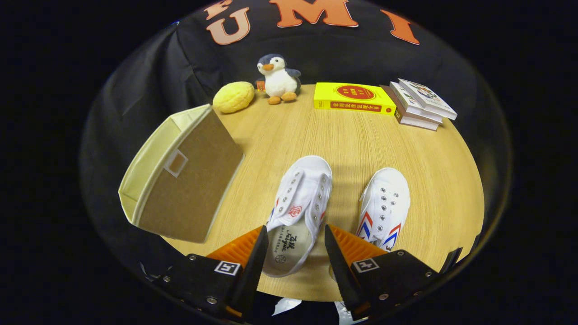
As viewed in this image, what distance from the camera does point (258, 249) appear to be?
98 millimetres

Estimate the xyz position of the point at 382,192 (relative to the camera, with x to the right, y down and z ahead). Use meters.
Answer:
(0.133, 0.042, 0.193)

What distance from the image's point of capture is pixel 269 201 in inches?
10.86

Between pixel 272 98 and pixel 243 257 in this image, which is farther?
pixel 272 98

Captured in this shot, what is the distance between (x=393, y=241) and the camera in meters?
0.149

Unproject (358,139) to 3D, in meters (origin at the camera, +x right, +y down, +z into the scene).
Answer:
(0.158, -0.083, 0.334)

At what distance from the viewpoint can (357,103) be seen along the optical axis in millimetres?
379

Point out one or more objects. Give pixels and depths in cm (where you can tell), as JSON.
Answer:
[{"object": "white canvas lace-less shoe", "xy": [298, 212]}, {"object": "round light-wood tabletop", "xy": [357, 144], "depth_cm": 32.5}]

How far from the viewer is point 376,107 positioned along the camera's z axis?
37.1cm

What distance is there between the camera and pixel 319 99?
40.2 cm

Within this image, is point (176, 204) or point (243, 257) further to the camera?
point (176, 204)

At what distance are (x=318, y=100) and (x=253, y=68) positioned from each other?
1.829 feet

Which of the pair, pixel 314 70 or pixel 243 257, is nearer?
pixel 243 257

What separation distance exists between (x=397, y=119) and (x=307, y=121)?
28.8cm

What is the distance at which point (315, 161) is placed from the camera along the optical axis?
0.757 ft

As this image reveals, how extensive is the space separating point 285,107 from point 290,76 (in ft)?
0.443

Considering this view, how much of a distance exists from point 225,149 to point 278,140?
0.142 meters

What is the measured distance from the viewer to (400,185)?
19.9 cm
